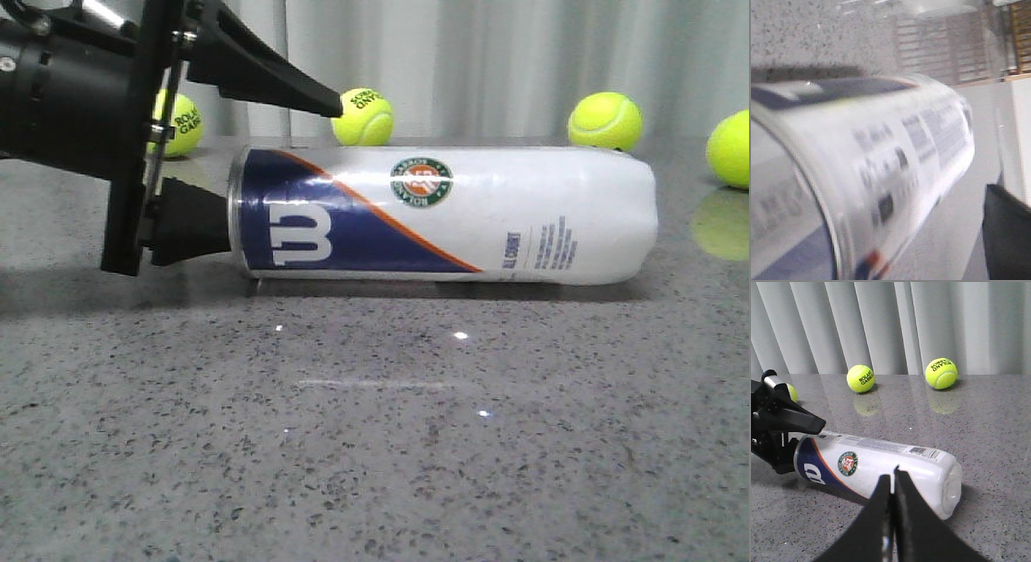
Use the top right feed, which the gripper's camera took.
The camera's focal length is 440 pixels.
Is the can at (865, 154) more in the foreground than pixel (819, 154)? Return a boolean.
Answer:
False
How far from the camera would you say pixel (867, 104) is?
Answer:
Around 14.0 cm.
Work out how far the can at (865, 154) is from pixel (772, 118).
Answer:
Around 3.2 cm.
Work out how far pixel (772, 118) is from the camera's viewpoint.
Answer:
Around 9.8 cm.
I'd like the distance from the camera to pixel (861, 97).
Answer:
Around 14.2 cm.
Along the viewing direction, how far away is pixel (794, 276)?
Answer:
Around 18.6 cm.
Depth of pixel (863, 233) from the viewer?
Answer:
Around 11.1 cm.
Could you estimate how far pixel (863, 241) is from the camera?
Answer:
Around 11.1 cm.
